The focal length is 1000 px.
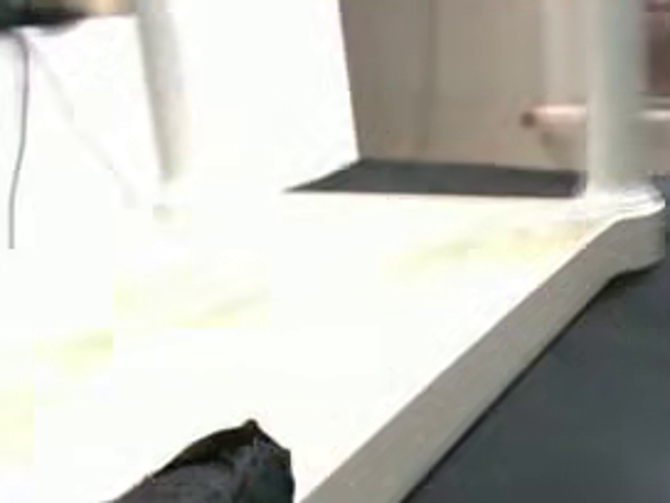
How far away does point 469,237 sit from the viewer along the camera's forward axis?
47.1 cm

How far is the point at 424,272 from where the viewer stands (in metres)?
0.43

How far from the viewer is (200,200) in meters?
0.62

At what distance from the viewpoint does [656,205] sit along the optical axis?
500 millimetres

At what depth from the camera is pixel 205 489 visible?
8.8cm

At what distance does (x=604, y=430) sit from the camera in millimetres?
317

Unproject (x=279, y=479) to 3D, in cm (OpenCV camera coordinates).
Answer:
(-0.5, 2.3, 10.1)

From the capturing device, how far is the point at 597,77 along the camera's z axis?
1.668ft

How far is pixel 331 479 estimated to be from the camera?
0.27 m

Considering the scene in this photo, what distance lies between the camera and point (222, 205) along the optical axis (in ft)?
1.98
